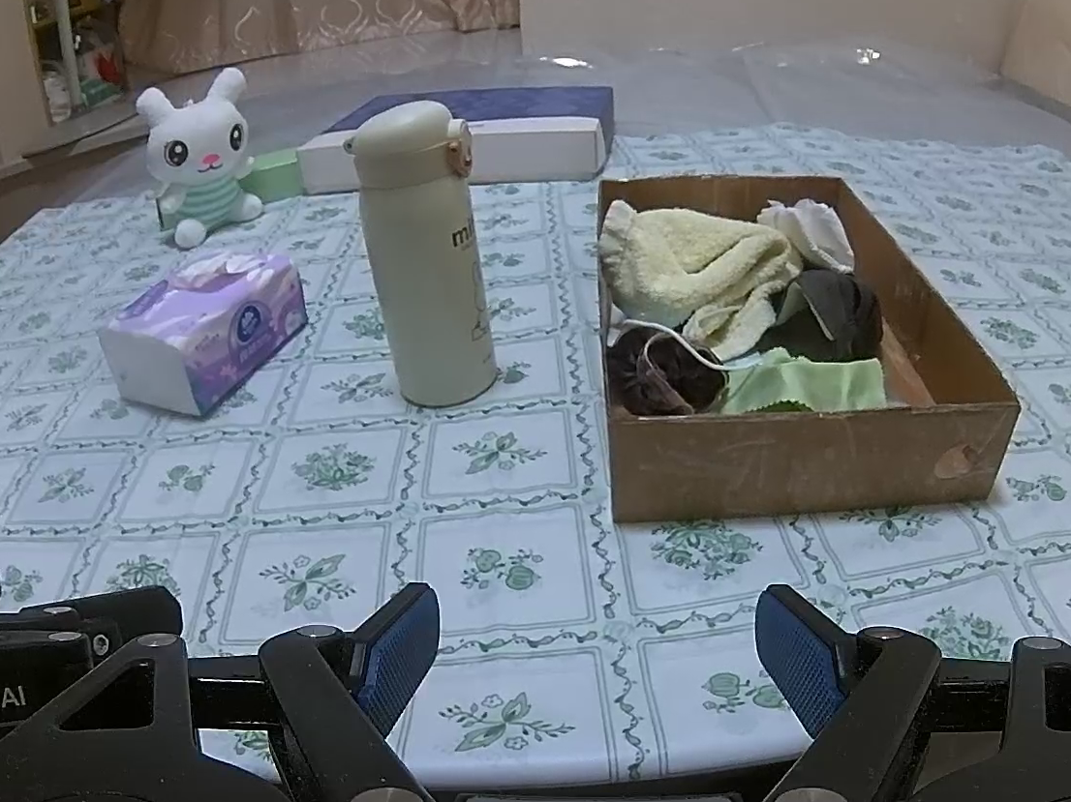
Would a person facing the camera see the purple tissue pack to the right of the maroon scrunchie?
yes
Stitching this image onto the left end of a panorama, would the dark cloth at column 837, row 311 sit nearer the stitch line than the far edge?
yes
Does moving the purple tissue pack to the image centre require increasing its x-coordinate?
yes
If the photo is flipped horizontally, on which side of the cream thermos bottle at column 430, row 259 would the white plush rabbit appear: left or right?
right
